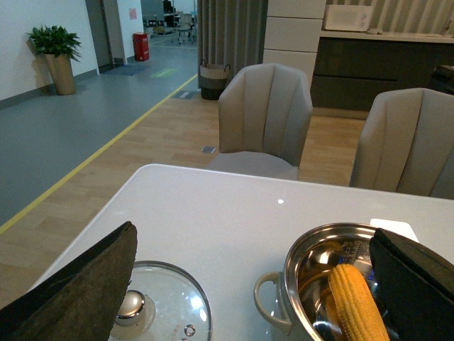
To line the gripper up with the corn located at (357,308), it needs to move 5.6 inches right.
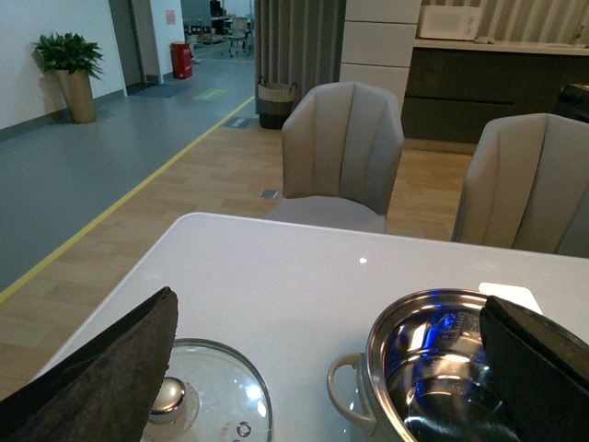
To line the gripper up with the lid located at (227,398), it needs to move 3.6 inches left.
